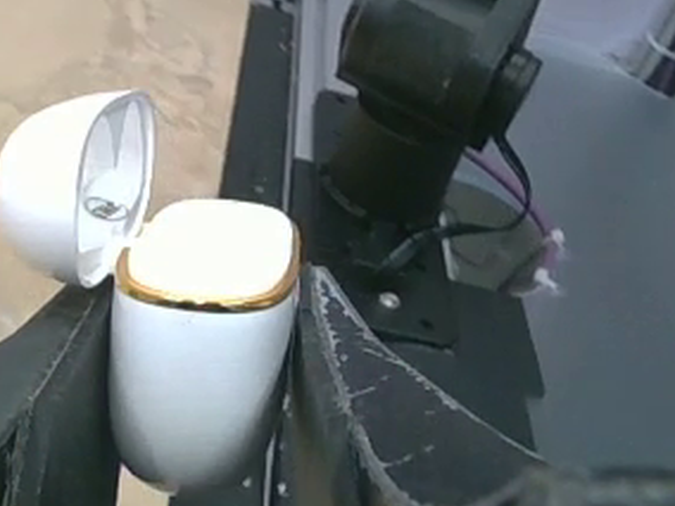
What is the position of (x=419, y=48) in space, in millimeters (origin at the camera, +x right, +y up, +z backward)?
(36, 90, -405)

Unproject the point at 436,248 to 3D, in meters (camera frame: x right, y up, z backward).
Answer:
(0.050, 0.004, -0.493)

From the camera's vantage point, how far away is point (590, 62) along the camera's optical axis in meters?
0.748

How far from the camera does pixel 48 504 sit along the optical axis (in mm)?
80

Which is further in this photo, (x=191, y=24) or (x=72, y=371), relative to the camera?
(x=191, y=24)

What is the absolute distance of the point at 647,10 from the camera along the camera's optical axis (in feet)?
2.443

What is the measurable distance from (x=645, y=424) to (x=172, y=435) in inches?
14.94

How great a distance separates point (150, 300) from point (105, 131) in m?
0.025

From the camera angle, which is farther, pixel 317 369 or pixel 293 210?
pixel 293 210

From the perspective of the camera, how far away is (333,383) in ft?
0.323

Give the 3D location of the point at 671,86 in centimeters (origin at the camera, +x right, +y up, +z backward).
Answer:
(26.4, 13.3, -74.7)

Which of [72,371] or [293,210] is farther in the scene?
[293,210]

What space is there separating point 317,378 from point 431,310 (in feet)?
1.184

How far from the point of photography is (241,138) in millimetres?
538

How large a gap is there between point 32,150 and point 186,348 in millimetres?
31

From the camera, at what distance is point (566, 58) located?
2.432ft

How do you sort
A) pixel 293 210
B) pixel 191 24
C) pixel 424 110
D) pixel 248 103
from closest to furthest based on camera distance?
pixel 424 110 < pixel 293 210 < pixel 248 103 < pixel 191 24

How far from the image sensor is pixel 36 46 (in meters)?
0.532

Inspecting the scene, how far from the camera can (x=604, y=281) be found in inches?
20.79

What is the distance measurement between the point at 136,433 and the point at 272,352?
0.76 inches

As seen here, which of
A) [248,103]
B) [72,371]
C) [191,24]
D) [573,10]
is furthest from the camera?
[573,10]

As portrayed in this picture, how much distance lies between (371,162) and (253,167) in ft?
0.281

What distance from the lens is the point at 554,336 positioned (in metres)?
0.480
